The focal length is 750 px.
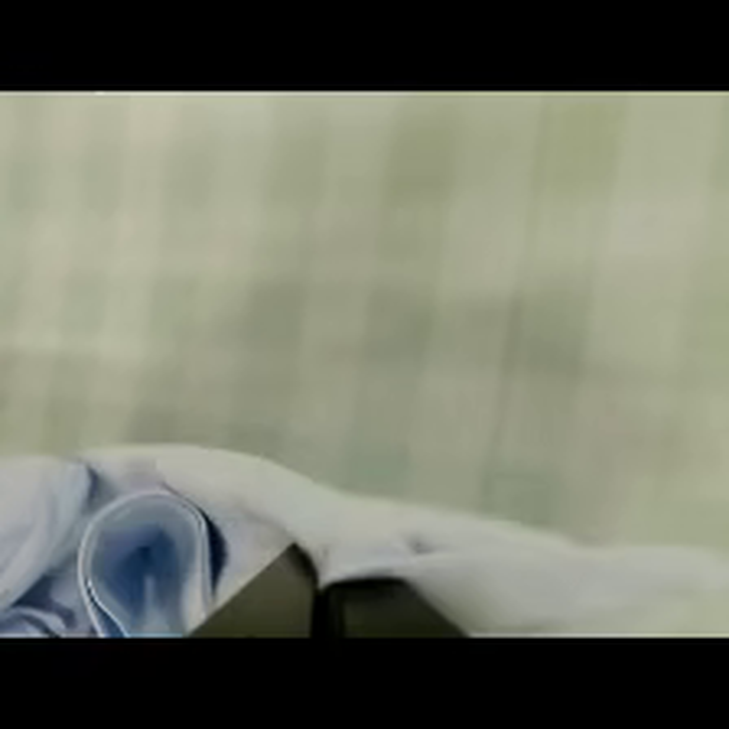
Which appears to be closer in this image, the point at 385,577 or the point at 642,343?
the point at 385,577

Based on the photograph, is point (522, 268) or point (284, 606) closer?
point (284, 606)

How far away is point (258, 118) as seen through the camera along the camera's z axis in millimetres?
411

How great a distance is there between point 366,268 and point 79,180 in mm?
218

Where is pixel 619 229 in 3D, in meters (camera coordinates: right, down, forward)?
(0.130, -0.075, 0.320)

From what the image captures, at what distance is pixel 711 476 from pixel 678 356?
1.98 inches

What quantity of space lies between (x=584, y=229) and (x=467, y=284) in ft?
0.185

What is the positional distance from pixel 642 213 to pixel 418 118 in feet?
0.383

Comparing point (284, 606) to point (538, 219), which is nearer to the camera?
point (284, 606)

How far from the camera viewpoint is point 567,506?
32.2cm

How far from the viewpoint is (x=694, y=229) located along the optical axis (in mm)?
306

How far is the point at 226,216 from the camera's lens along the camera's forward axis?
42.2 cm

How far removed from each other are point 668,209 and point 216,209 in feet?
0.772

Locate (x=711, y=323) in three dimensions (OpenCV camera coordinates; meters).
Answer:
(0.160, -0.033, 0.303)

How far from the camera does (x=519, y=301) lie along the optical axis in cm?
34.0

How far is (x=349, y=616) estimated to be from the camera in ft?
0.479

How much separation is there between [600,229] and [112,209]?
0.954ft

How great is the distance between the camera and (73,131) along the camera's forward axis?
484mm

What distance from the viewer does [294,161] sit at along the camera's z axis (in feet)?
1.313

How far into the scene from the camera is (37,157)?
1.643 feet

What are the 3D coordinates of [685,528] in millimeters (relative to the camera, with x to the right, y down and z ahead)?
(148, 49, 300)
